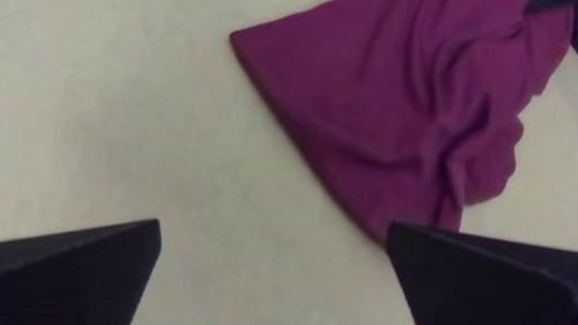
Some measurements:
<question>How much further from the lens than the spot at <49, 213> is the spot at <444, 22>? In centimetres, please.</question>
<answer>~10.2cm</answer>
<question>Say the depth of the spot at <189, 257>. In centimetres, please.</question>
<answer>~21.9cm</answer>
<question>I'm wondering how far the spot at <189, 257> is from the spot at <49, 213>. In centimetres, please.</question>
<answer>~8.8cm</answer>
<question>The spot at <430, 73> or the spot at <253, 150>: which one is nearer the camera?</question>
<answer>The spot at <253, 150></answer>
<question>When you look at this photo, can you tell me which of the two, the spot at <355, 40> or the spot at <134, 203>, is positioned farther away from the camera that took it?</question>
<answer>The spot at <355, 40></answer>
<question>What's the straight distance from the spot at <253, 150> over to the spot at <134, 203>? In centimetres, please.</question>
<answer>~8.5cm</answer>
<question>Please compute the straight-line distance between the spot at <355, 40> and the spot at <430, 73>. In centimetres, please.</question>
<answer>~6.7cm</answer>
